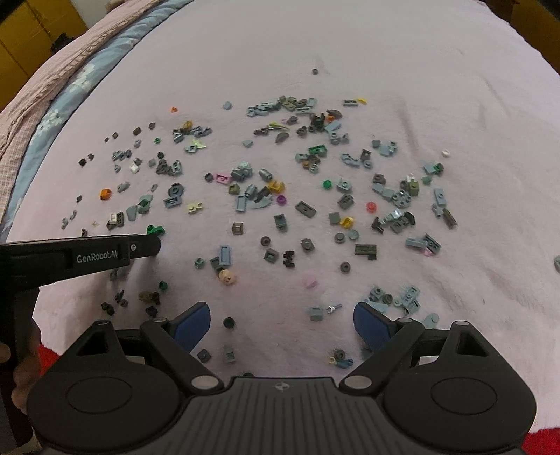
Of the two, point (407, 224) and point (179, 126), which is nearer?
point (407, 224)

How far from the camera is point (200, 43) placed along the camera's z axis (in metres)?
0.485

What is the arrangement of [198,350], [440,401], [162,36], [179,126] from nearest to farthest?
[440,401] → [198,350] → [179,126] → [162,36]

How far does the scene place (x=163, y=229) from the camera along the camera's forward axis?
0.273 m

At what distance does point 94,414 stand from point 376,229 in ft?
0.797

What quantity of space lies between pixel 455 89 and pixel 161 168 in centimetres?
46.0

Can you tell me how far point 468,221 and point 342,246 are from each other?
14.2cm

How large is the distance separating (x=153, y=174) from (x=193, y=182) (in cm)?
7.4

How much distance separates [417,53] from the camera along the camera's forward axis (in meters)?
0.341

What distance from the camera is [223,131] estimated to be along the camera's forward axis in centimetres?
31.6

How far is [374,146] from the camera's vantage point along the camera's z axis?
0.269m

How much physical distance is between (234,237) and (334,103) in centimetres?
22.0

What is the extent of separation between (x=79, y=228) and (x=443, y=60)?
69.7 centimetres

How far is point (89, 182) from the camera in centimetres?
34.6

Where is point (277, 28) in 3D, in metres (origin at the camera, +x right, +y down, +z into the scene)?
(-0.017, -0.493, 0.442)

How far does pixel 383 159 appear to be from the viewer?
0.861ft

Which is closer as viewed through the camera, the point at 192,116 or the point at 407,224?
the point at 407,224

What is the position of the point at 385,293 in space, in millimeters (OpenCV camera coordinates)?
(88, 44, 214)

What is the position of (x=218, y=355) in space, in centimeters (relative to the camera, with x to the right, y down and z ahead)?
(-6.1, 10.3, 21.8)

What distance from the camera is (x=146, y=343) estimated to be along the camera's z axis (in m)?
0.076

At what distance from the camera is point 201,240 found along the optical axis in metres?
0.261

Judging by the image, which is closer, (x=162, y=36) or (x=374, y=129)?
(x=374, y=129)

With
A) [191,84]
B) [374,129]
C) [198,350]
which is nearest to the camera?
[198,350]
